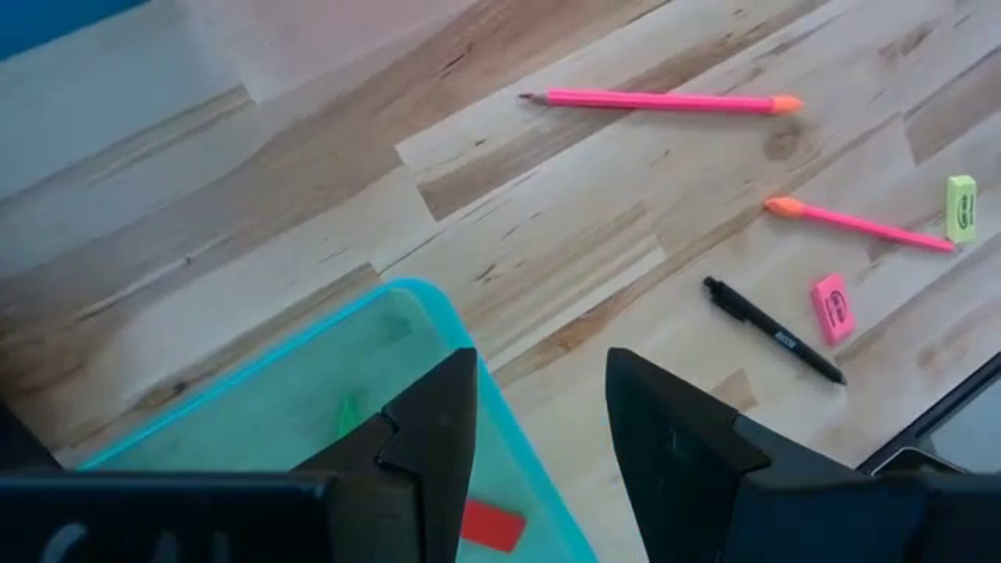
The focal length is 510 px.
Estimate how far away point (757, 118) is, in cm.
31.8
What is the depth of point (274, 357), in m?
0.254
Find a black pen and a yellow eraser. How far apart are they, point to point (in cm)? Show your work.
Black pen: pixel (728, 299), depth ≈ 32.3 cm
Yellow eraser: pixel (961, 193), depth ≈ 37.7 cm
Offset across the image ≈ 21.5 cm
Depth offset = 37.7 − 32.3 = 5.4 cm
Total distance = √(offset across the image² + depth offset²) = √(21.5² + 5.4²) = 22.2 cm
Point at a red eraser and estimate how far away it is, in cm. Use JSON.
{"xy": [829, 296], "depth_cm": 34.8}
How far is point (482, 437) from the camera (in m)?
0.291
